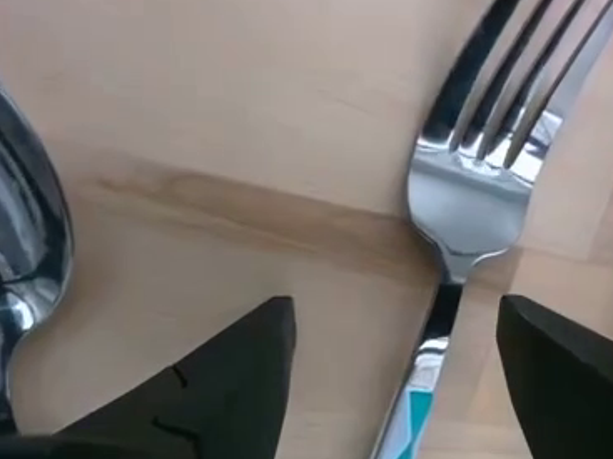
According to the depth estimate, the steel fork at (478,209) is 4.0 inches from the camera.
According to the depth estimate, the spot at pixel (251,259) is 3.8 inches from the camera.
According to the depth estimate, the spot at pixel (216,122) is 3.6 inches from the camera.
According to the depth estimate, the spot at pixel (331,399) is 4.2 inches from the camera.
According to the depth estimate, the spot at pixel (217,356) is 3.1 inches from the camera.
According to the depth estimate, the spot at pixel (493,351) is 4.4 inches from the camera.
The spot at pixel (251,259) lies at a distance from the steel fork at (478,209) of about 1.7 inches.
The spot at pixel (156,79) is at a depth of 3.4 inches.
